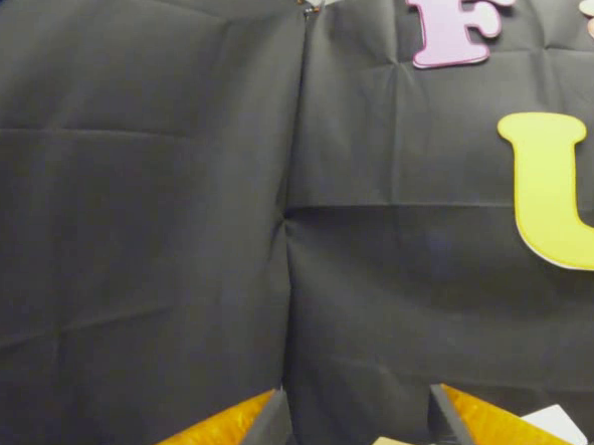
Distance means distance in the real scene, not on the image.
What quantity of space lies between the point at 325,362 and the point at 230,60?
96.5 centimetres

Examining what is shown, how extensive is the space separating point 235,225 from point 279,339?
1.257ft

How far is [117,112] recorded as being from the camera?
1.872 feet

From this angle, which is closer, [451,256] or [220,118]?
[451,256]

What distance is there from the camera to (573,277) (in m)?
0.42

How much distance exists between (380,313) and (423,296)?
0.12 metres

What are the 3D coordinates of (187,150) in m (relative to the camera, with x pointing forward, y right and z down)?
(0.702, -0.258, -0.192)

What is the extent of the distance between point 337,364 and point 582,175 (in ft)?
2.50

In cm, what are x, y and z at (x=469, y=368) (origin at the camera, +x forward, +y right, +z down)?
(52.7, 34.9, 34.0)

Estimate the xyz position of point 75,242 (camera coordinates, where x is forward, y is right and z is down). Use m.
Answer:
(0.516, -0.435, 0.029)

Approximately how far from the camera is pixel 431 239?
2.047 ft

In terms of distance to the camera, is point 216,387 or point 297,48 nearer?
point 216,387

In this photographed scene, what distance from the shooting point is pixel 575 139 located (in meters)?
0.42

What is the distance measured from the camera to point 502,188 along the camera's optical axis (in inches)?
20.96

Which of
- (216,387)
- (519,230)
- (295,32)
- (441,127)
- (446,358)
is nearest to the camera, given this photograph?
(519,230)

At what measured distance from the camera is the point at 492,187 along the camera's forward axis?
546 millimetres

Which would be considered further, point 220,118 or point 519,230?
point 220,118

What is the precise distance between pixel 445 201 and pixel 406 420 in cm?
60.3

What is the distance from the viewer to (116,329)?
0.56 m

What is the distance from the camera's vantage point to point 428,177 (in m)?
0.65

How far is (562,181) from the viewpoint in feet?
1.45

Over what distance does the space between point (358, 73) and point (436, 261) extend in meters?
0.63

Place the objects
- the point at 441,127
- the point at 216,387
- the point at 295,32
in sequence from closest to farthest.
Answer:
the point at 441,127 < the point at 216,387 < the point at 295,32
